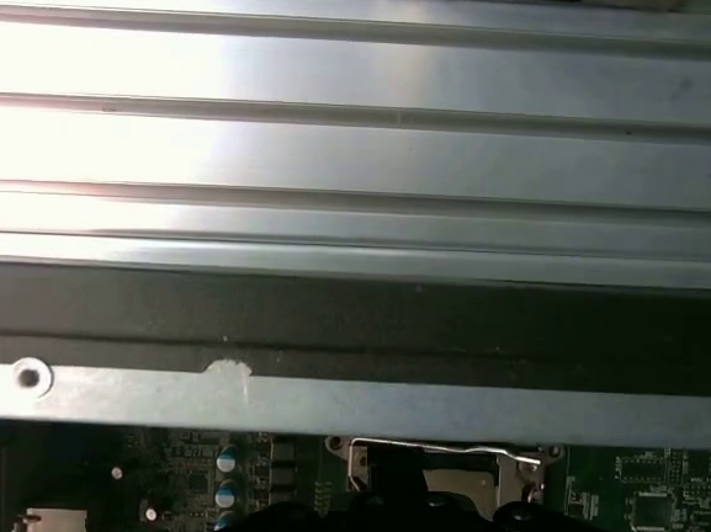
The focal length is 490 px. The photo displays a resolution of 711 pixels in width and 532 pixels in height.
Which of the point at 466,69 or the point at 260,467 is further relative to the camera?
the point at 466,69

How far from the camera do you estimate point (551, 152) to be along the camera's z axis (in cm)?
23.5

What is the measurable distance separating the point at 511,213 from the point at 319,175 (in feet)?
0.312

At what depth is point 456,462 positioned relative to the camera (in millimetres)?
203

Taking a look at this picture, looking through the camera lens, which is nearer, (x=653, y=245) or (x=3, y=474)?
(x=3, y=474)

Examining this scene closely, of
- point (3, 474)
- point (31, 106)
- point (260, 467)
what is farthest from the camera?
point (31, 106)

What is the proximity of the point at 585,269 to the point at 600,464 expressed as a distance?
90 mm

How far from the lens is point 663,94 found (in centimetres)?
23.3

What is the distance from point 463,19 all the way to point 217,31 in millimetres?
116

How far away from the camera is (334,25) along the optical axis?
0.762ft

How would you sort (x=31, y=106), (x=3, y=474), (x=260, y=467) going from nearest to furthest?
(x=3, y=474) → (x=260, y=467) → (x=31, y=106)

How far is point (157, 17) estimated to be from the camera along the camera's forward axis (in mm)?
230

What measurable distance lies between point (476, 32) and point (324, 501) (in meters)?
0.227

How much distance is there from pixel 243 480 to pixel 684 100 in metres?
0.272

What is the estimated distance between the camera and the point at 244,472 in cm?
20.9

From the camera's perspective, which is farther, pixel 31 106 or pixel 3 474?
pixel 31 106

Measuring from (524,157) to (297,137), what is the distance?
0.110 metres

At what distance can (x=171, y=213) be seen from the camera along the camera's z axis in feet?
0.768

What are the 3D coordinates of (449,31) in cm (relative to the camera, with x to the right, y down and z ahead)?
(4.5, -11.2, 23.3)

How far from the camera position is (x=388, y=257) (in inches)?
9.18

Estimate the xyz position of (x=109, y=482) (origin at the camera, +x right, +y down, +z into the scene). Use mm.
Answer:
(-103, 90, 200)

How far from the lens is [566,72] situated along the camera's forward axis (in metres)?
0.233

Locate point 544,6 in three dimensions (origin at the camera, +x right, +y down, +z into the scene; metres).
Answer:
(0.090, -0.124, 0.233)
